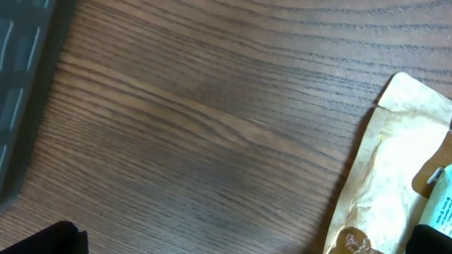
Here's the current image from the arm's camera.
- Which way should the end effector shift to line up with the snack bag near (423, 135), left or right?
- right
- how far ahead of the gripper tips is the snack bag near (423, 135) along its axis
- 11.0 cm
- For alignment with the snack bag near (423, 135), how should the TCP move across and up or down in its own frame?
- right by 11.6 cm and down by 2.2 cm
